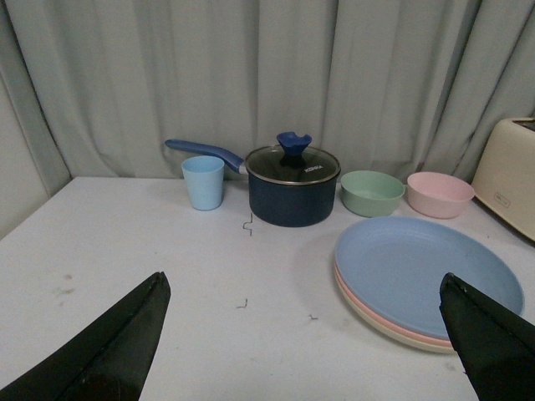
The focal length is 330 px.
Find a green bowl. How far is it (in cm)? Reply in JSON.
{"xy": [364, 200], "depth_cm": 59.3}
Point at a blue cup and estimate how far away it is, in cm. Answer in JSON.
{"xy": [203, 170], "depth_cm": 63.4}
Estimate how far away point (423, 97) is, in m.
0.597
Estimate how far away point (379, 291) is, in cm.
43.7
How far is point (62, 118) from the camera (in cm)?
63.4
